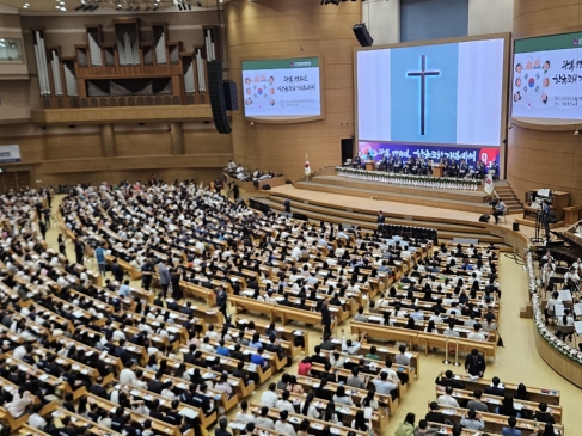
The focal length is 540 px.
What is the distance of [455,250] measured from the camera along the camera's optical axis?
650 inches

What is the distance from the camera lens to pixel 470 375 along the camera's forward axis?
9741mm

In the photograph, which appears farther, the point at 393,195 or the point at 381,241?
the point at 393,195

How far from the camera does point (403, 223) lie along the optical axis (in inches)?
810

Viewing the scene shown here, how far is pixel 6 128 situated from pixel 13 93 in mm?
2064

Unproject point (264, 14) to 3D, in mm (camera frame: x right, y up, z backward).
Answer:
(-1345, 10494, -28092)

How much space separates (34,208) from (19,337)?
1619 centimetres

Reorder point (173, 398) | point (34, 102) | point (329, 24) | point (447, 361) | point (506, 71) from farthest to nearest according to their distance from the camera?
point (34, 102) → point (329, 24) → point (506, 71) → point (447, 361) → point (173, 398)

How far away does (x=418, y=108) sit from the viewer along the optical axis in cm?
2548

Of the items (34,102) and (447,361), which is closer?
(447,361)

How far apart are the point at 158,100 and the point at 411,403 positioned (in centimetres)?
2710

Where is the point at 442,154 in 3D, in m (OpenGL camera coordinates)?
(7.13, 2.97, -25.24)

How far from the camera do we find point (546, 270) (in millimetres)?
13345

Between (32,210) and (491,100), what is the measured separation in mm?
21337

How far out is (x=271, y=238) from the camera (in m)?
19.3

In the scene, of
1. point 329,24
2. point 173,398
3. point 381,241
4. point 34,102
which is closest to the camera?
point 173,398

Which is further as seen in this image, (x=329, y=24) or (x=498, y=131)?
(x=329, y=24)

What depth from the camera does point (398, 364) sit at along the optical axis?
33.2ft

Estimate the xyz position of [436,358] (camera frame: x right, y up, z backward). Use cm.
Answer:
(303, -293, -1120)

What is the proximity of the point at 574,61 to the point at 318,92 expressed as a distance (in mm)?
12928

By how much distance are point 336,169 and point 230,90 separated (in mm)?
7050

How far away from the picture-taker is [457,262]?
50.6 feet

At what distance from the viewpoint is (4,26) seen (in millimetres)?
30307
